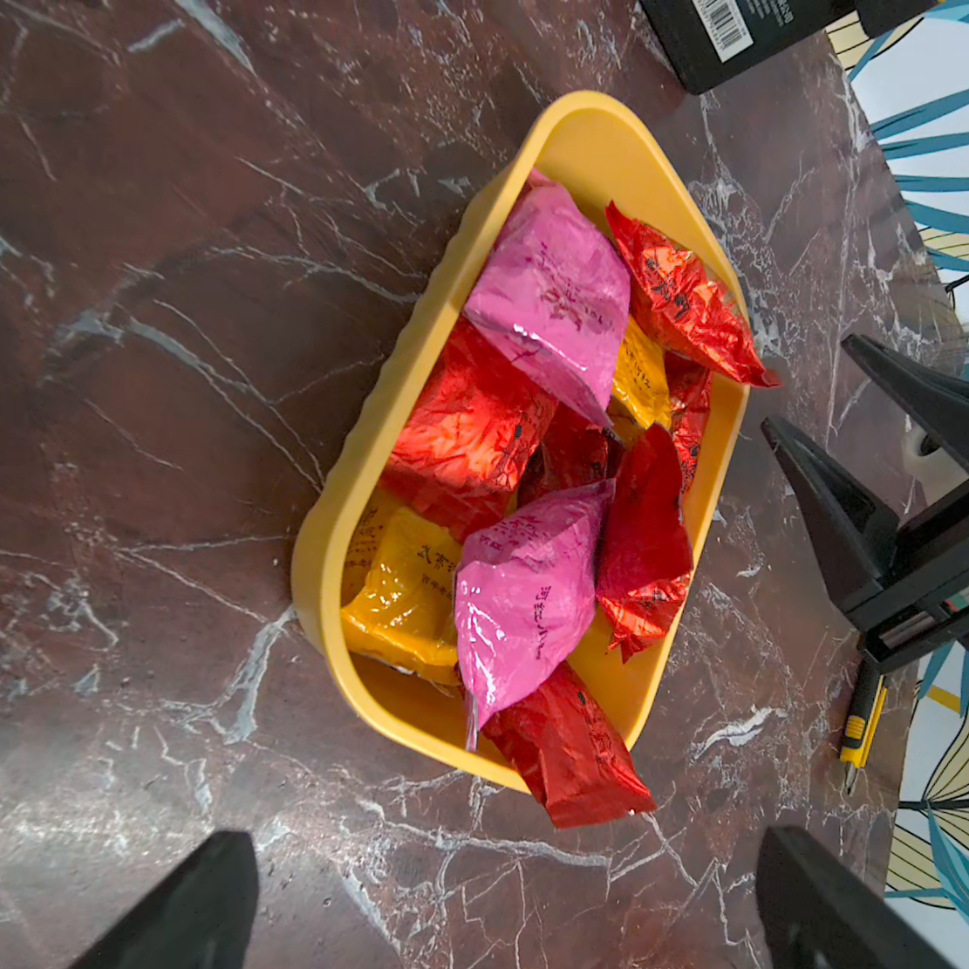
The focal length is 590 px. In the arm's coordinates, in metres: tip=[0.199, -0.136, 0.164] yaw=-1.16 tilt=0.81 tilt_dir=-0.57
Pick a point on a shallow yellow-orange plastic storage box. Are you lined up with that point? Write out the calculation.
Shallow yellow-orange plastic storage box: pixel (590, 146)
Spot straight below the gripper: (223, 656)
Offset right in the image ≈ 0.135 m
Offset up in the image ≈ 0.189 m
Image right, in the arm's axes = (cos(yaw), sin(yaw)) = (cos(-1.16), sin(-1.16)) = (0.399, -0.917)
Image up, in the arm's axes = (-sin(yaw), cos(yaw)) = (0.917, 0.399)
Move = offset right * image right + offset up * image up = 0.135 * (0.399, -0.917) + 0.189 * (0.917, 0.399) = (0.227, -0.048) m
New position = tip + move = (0.199, -0.136) + (0.227, -0.048) = (0.426, -0.184) m
Length of the move = sqrt(0.227^2 + (-0.048)^2) = 0.232 m
Lined up (within 0.02 m)? 0.232 >= 0.02, so no
